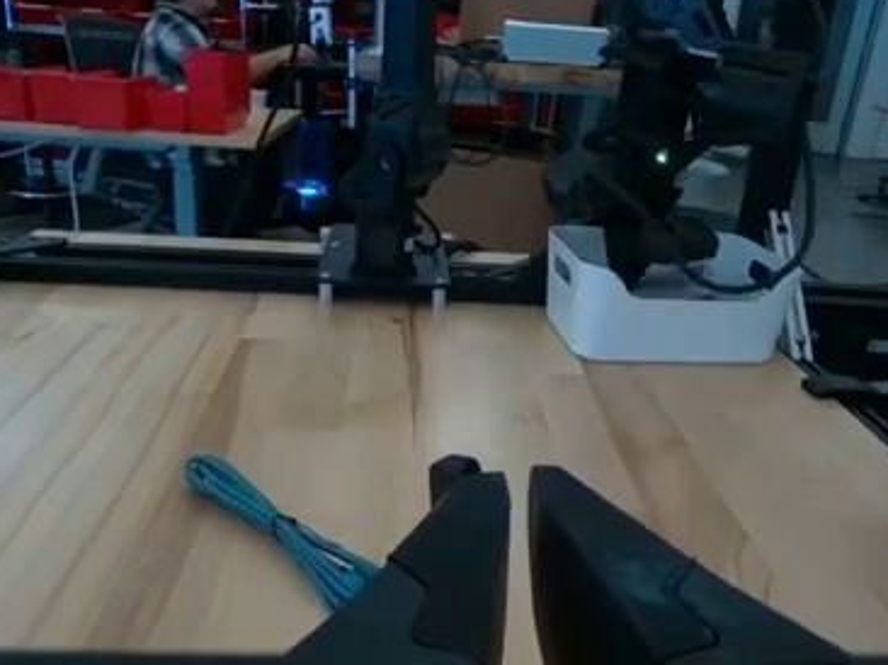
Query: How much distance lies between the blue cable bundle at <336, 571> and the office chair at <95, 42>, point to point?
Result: 3.29 metres.
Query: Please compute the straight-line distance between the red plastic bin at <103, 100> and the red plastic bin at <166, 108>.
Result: 0.15 metres.
